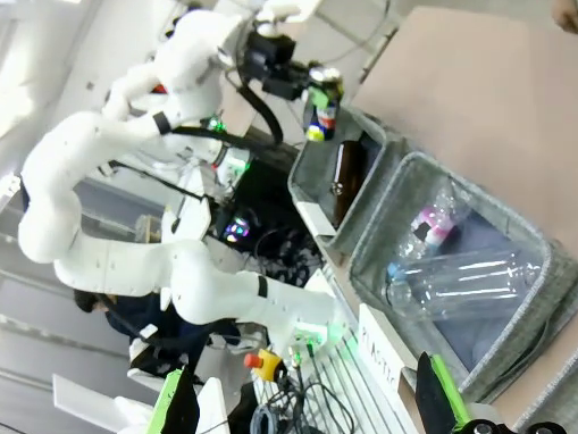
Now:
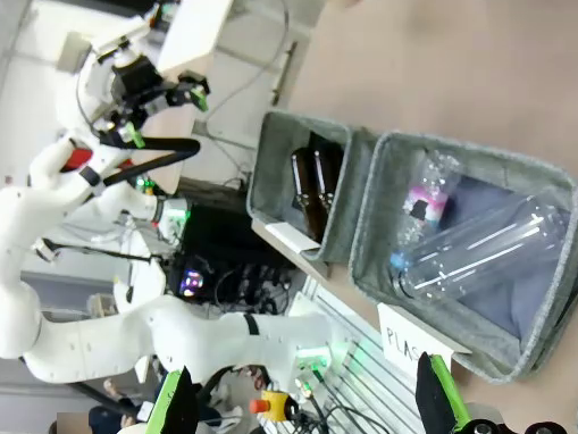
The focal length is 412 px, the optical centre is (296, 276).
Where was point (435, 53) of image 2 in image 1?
[490, 87]
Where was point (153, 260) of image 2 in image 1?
[204, 200]
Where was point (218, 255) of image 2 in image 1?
[266, 212]
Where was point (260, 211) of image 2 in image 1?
[299, 187]
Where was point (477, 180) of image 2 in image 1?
[484, 219]
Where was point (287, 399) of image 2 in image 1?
[280, 363]
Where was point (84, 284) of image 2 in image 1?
[138, 203]
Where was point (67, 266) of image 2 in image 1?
[124, 183]
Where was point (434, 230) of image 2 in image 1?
[432, 252]
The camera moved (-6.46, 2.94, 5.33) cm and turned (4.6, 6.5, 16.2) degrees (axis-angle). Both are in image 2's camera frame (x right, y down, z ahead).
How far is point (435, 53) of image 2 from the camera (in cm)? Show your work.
Same point in image 1: (490, 87)
Lens distortion: too large to triangulate
Depth ≈ 56.7 cm
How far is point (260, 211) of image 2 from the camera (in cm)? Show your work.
Same point in image 1: (299, 187)
Lens distortion: small
With the camera's turn undone = (299, 187) rotated by (-4.6, -6.5, -16.2) degrees = (233, 229)
Parallax in x = 233 - 260 = -27 px
Pixels from centre = 233 - 296 = -63 px
Depth = (focal length * move right - pixels from centre * move ahead) / parallax = (412 * (-6.46) - (-63) * 5.33) / (-27) = (-2661.52 - (-335.79)) / (-27) = -2325.73 / (-27) = 86.1 cm
